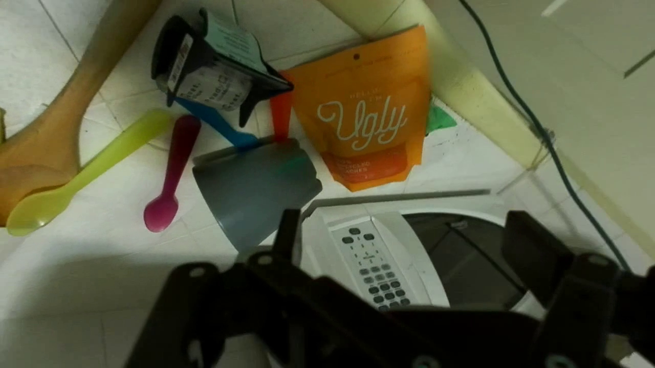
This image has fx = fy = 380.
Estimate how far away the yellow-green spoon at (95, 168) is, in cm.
29.5
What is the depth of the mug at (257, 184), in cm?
33.3
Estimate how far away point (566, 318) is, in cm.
8.4
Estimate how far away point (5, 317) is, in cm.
43.1
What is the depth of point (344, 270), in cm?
44.9
